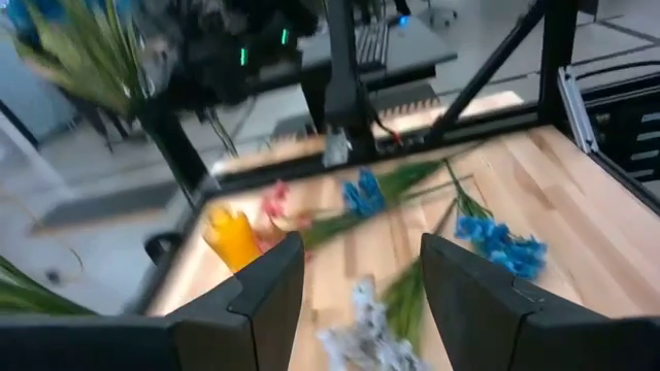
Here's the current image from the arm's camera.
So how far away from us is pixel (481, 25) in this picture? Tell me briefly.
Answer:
The picture puts pixel (481, 25) at a depth of 389 cm.
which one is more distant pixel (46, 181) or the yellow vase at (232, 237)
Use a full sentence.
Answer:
Of the two, pixel (46, 181) and the yellow vase at (232, 237), the farther is pixel (46, 181).
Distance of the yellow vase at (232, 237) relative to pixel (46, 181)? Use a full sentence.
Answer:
The real-world distance between pixel (46, 181) and the yellow vase at (232, 237) is approximately 457 cm.
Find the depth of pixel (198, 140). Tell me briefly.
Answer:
By my estimate, pixel (198, 140) is 339 cm from the camera.
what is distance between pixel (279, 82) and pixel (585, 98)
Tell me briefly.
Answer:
Straight-line distance, pixel (279, 82) to pixel (585, 98): 72 cm.
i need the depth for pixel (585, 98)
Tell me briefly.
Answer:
By my estimate, pixel (585, 98) is 63 cm from the camera.
